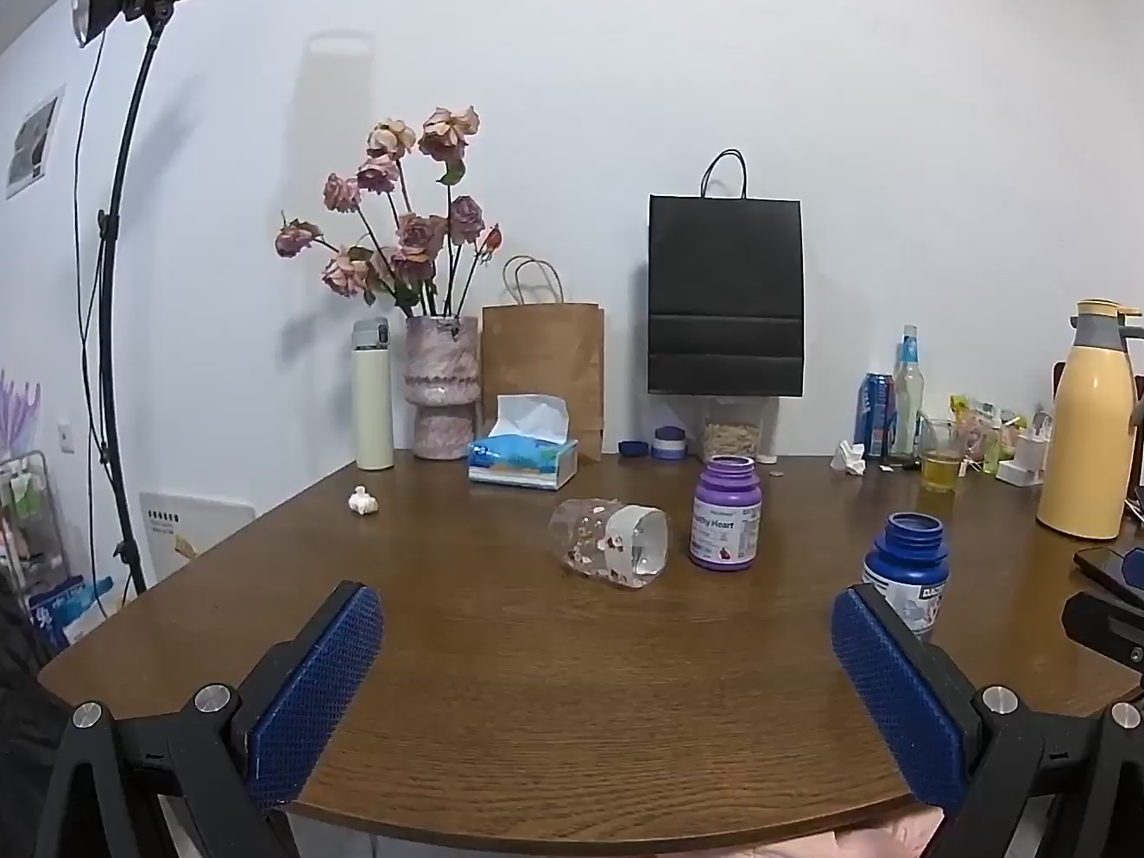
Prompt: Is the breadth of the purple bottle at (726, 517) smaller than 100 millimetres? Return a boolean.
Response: true

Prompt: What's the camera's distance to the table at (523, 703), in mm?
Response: 281

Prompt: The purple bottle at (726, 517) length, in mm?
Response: 109

